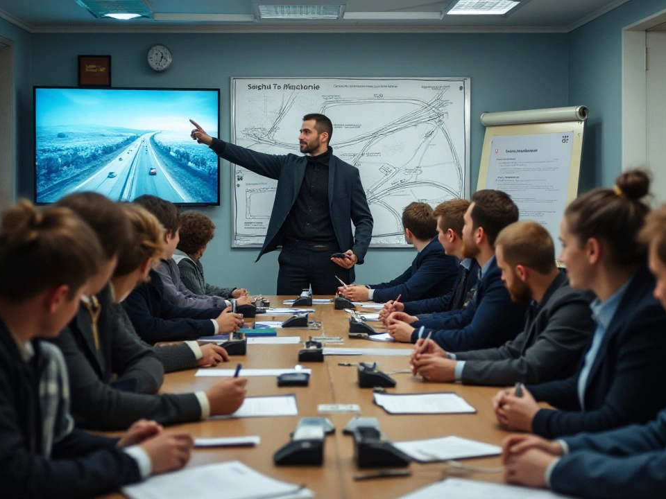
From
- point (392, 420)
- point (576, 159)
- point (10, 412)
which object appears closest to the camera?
point (10, 412)

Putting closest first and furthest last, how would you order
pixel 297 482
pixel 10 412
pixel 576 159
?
pixel 10 412 → pixel 297 482 → pixel 576 159

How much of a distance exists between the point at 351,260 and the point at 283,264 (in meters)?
0.52

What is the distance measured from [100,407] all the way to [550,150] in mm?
4732

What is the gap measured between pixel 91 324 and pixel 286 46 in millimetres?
4687

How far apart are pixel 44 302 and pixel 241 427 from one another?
660 mm

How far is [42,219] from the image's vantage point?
4.20ft

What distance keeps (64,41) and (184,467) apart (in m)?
5.45

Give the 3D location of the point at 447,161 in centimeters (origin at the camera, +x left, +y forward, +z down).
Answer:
(-91, 632, -70)

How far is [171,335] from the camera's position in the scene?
10.00ft

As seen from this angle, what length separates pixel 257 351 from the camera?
284 centimetres

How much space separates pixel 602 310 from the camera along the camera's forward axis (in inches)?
72.4

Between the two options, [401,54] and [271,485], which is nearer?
[271,485]

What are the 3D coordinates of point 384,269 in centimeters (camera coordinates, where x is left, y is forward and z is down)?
(-42, 640, 17)

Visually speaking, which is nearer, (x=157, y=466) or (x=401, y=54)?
(x=157, y=466)

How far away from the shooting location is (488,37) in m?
6.36

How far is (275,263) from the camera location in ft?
20.9

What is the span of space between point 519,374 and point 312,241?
3.21 metres

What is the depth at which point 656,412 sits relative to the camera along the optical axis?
1.70 meters

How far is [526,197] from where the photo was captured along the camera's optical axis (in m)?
5.96

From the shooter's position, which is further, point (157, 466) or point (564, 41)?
point (564, 41)

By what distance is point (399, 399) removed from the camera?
2.10 meters

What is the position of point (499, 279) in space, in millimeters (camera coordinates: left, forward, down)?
(-602, 2877, 109)
